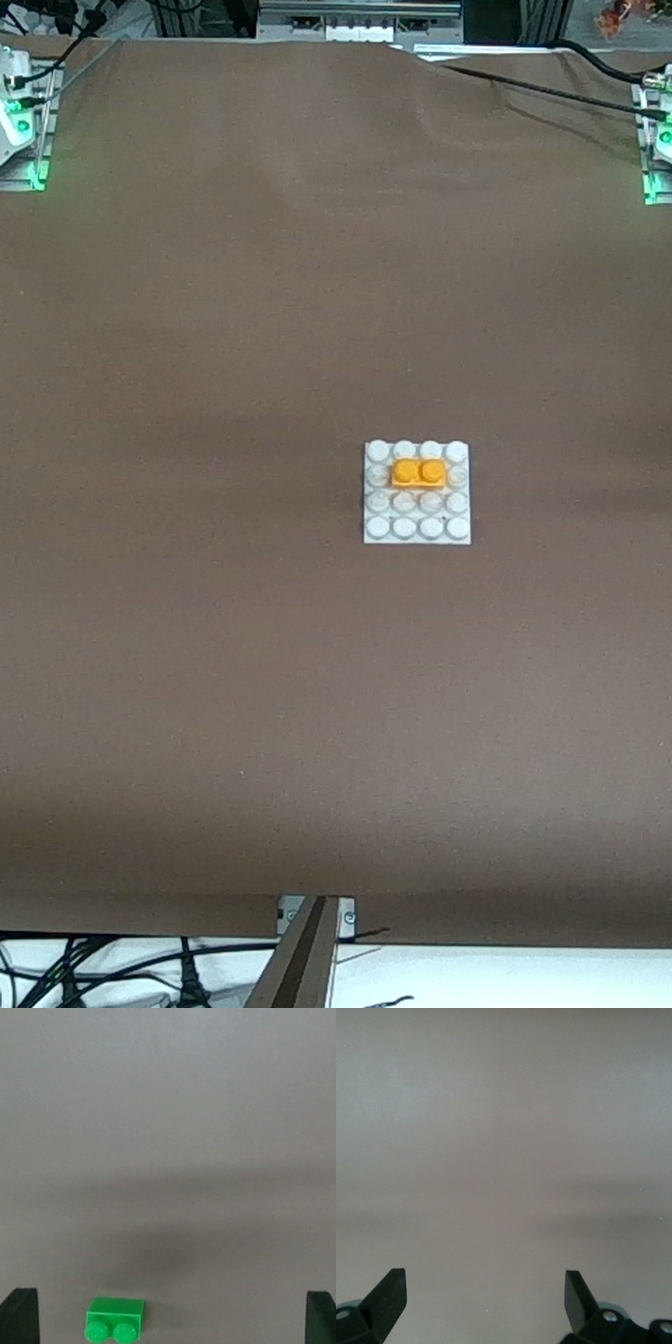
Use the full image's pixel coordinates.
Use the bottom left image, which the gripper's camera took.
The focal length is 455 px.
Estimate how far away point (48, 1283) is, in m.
0.551
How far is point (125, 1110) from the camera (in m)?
0.528
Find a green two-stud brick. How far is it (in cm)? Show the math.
Position in the image: (114, 1321)
Edges: (86, 1319), (143, 1322)
Size in the image = √((143 − 86)² + (1322 − 1319)²) = 57 px
Actual size ≈ 6.5 cm
Distance = focal length × actual size ÷ size in the image = 455 × 6.5 ÷ 57 = 51.9 cm
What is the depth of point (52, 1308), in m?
0.555
